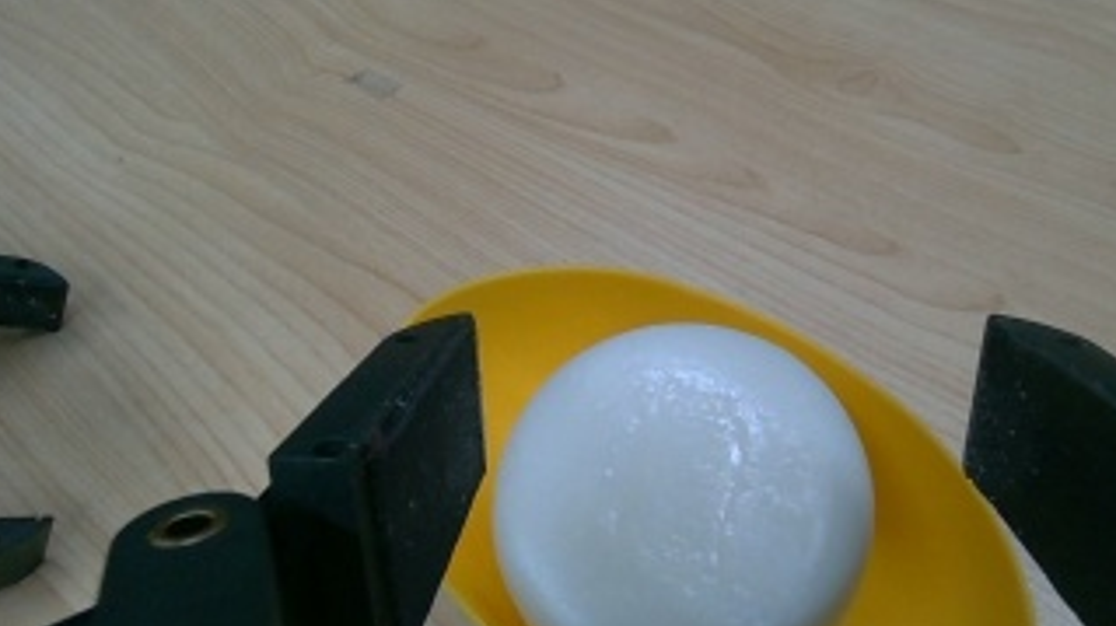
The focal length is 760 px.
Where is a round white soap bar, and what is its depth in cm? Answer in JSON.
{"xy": [683, 487], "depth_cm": 12.3}
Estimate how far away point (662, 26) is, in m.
0.285
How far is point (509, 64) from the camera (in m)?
0.281
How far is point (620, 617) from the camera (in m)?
0.114
